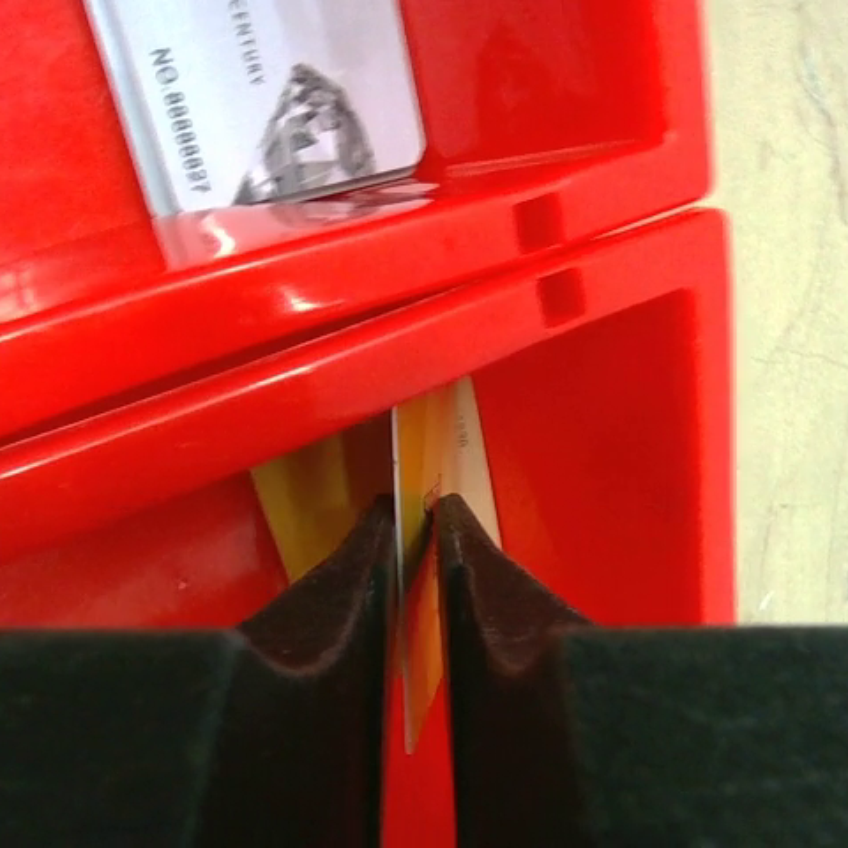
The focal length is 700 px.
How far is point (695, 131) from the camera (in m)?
0.10
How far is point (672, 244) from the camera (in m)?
0.10
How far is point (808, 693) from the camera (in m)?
0.03
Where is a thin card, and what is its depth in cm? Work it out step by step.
Pixel: (253, 101)
Edge pixels: (119, 109), (409, 68)
Size in the image = √((409 − 119)² + (109 − 68)²) = 293 px
Real size ≈ 5.8 cm
Distance = focal length × real size / size in the image = 700 × 5.8 / 293 = 13.9 cm
